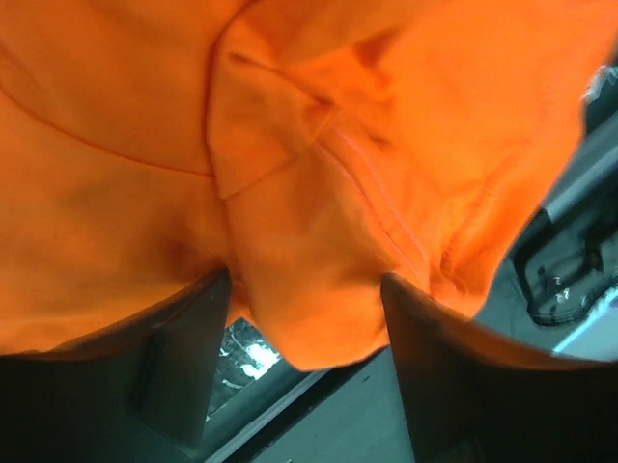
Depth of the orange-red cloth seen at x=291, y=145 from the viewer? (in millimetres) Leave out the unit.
118
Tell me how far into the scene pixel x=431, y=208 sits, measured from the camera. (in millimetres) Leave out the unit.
155
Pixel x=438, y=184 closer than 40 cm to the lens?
Yep
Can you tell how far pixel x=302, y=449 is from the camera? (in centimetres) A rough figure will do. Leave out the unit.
22
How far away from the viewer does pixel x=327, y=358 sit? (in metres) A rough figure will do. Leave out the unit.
0.17
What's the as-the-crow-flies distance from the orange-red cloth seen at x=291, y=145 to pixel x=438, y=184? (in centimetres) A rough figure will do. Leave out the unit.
8
